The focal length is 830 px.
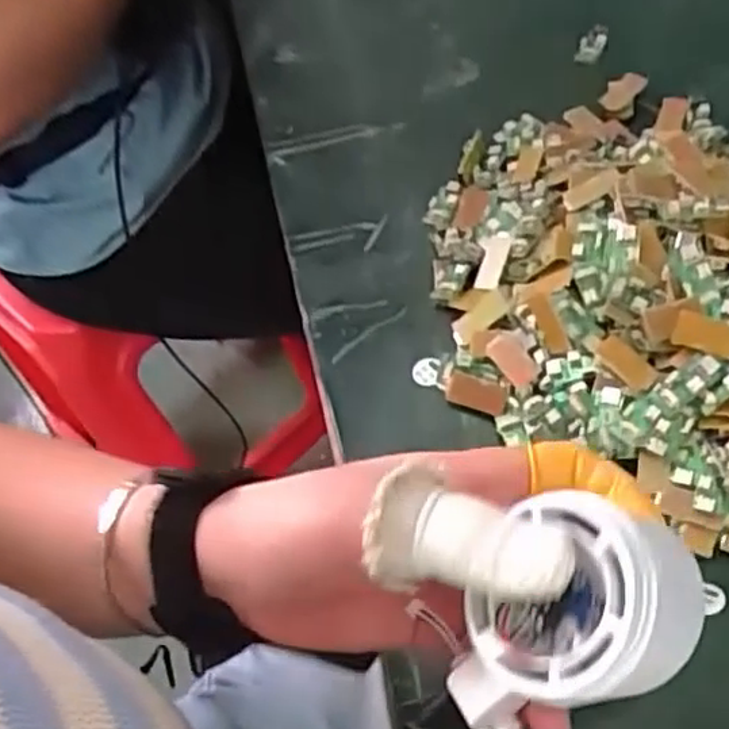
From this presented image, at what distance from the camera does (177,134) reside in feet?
2.69

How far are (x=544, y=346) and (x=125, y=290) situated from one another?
611mm

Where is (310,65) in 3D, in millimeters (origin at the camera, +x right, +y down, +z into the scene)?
(-30, -191, 609)

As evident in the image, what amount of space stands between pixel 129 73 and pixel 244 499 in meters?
0.61

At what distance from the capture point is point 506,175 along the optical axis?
0.50 metres

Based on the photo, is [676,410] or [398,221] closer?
[676,410]

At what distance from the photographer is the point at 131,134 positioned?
0.80 m

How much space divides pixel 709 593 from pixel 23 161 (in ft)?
2.21

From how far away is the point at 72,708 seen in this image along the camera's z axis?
227 mm

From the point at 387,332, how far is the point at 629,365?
0.13m

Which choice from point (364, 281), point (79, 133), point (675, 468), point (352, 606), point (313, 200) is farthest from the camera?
point (79, 133)

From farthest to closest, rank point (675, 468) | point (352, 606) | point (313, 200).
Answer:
point (313, 200) → point (675, 468) → point (352, 606)

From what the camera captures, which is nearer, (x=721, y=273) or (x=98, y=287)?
(x=721, y=273)

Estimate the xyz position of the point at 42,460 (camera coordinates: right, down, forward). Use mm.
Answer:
(-119, 39, 335)

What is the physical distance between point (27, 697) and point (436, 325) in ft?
0.93

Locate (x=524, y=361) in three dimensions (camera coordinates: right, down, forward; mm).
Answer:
(79, -1, 407)

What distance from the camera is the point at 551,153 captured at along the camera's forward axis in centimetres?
50.2

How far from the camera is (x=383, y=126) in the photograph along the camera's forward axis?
1.796 feet

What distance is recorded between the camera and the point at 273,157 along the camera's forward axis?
1.774 ft

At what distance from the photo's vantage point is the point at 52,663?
0.24m

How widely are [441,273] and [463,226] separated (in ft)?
0.12

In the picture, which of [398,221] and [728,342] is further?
[398,221]

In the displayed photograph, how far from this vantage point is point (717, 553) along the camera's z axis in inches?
13.34
